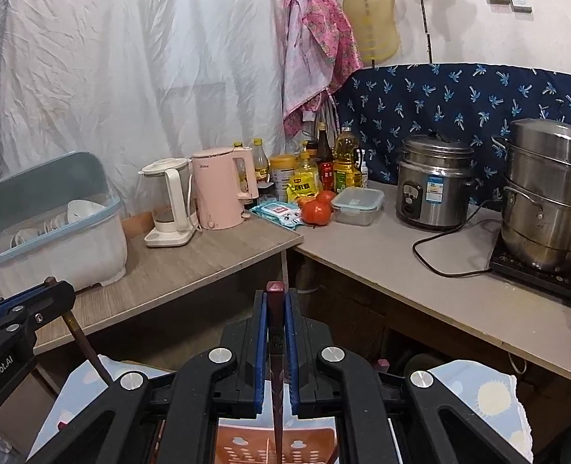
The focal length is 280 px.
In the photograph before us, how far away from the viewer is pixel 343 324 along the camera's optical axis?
941 millimetres

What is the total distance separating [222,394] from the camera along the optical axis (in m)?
0.063

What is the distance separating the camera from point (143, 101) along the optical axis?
2.387 feet

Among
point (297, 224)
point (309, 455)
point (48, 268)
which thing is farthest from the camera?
point (297, 224)

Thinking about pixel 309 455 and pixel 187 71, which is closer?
pixel 309 455

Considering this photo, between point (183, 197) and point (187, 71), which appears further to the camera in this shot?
point (187, 71)

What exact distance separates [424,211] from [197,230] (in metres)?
0.685

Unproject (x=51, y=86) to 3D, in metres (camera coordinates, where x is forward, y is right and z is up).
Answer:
(0.525, -0.657, 0.413)

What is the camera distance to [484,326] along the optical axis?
0.427 metres

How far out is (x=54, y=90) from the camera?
53.5 cm

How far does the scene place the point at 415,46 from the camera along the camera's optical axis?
910mm

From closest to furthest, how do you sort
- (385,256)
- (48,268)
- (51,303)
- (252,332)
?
(252,332), (51,303), (48,268), (385,256)

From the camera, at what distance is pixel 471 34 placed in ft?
2.325

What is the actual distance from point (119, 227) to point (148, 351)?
47.3 cm

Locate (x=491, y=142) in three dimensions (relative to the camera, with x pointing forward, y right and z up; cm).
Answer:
(76.7, 71.5, 30.6)

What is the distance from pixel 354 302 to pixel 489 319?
0.458 meters

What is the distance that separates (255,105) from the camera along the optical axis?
102.3 centimetres

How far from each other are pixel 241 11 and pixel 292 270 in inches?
39.03

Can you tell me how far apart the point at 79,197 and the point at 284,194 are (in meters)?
0.683

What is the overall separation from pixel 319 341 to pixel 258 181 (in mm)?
991

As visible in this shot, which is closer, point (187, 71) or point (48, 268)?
point (48, 268)

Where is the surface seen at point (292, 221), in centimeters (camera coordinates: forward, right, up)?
(87.8, 2.3, 3.1)

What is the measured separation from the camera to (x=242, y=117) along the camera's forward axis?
1.010 metres
